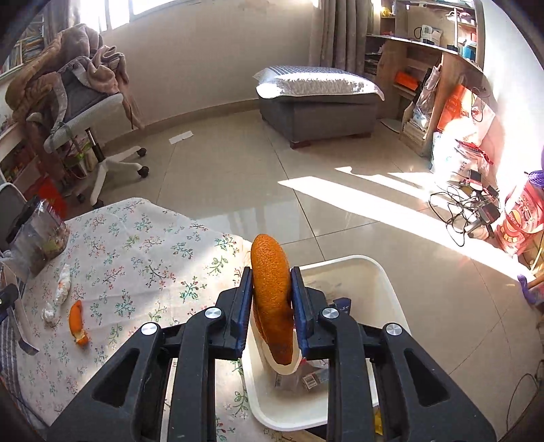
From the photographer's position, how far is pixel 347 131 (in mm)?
1041

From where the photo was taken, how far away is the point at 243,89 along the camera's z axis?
4.653ft

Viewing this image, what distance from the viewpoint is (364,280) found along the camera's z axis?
1.017 feet

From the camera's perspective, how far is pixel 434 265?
1.764ft

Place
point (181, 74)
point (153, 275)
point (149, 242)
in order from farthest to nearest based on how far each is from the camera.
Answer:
point (181, 74)
point (149, 242)
point (153, 275)

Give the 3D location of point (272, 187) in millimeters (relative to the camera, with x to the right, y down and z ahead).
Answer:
(2, -141, 839)

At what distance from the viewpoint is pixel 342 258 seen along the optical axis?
0.994 feet

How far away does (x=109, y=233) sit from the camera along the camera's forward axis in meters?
0.367

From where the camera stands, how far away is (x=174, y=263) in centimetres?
30.7

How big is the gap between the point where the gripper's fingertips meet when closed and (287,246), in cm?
51.9

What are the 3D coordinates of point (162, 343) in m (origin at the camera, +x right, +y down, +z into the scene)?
(-0.041, 0.045, 0.061)

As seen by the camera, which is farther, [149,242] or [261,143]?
[261,143]

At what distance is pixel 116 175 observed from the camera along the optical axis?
40.63 inches

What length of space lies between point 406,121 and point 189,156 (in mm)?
1360

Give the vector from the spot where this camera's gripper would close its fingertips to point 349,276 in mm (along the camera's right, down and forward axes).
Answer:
(127, 52, 193)

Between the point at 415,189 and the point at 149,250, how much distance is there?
101.1 centimetres

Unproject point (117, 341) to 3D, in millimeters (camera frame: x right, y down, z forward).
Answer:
(-235, 180, 214)

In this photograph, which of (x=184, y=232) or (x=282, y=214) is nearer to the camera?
(x=184, y=232)

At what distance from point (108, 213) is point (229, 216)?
42.4 centimetres

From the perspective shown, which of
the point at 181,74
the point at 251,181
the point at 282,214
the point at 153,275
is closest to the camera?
the point at 153,275

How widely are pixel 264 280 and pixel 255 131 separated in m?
1.274

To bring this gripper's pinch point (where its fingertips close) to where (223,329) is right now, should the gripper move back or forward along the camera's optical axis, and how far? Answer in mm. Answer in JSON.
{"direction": "back", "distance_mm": 56}

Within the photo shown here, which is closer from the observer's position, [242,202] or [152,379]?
[152,379]

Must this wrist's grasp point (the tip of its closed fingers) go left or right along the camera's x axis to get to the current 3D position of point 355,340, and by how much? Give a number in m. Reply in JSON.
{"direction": "right", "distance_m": 0.028}

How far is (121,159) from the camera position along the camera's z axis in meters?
1.006

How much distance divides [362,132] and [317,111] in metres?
0.361

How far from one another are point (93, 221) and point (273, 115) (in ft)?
3.431
